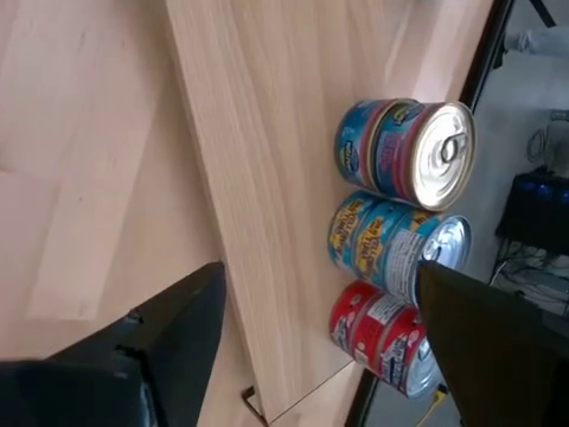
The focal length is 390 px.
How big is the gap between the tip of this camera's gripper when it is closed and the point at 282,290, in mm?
251

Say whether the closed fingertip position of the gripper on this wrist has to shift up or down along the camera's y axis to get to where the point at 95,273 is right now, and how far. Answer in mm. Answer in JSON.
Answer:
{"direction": "down", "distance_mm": 27}

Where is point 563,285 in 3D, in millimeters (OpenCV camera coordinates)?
(1958, 503, 2696)

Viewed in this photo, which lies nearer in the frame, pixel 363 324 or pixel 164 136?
pixel 164 136

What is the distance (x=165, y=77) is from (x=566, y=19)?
314.0 cm

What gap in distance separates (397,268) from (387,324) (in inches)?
2.97

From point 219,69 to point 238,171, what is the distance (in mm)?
74

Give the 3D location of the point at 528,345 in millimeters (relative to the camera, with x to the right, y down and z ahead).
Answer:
(41, 22, 65)

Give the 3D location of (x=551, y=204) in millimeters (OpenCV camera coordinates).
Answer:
(1742, -58, 2506)

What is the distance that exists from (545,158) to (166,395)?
346.5 centimetres

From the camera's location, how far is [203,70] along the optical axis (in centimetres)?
25.7

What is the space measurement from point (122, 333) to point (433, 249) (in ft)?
0.927

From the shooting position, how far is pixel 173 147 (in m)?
0.303

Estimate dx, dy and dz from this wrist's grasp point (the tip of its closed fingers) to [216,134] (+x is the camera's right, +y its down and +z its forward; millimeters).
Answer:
(-59, -74, 166)

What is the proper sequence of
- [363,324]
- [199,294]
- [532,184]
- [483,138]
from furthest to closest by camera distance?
[532,184] → [483,138] → [363,324] → [199,294]

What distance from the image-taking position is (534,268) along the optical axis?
284.4cm

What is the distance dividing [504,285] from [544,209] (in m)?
0.719

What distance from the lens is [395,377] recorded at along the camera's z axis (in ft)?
1.137

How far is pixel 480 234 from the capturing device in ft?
8.334

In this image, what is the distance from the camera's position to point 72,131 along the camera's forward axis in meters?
0.258

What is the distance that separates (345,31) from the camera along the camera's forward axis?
0.321 meters

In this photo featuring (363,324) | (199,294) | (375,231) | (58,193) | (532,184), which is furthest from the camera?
(532,184)

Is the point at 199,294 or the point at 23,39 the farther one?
the point at 23,39

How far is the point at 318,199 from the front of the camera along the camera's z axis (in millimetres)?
350

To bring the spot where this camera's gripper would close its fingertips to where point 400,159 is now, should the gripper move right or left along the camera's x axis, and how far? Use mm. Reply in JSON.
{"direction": "right", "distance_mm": 77}

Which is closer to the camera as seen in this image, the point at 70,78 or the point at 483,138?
the point at 70,78

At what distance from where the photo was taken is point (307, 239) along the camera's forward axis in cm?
35.5
